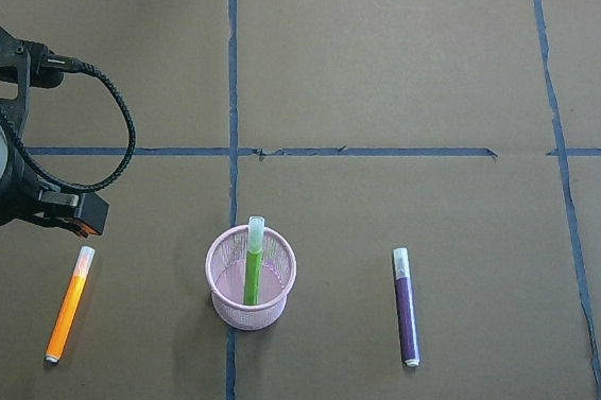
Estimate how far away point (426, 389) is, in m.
0.796
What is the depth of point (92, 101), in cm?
92.4
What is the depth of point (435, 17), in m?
0.973
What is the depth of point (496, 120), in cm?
91.7
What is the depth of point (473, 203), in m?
0.877
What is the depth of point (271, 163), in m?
0.893
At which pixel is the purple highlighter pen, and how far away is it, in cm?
(401, 257), 85.2 cm
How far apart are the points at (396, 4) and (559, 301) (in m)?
0.432
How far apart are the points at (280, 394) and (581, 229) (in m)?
0.400
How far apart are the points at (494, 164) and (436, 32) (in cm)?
19.8
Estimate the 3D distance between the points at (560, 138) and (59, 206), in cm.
63.1
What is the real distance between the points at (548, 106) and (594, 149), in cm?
7.7
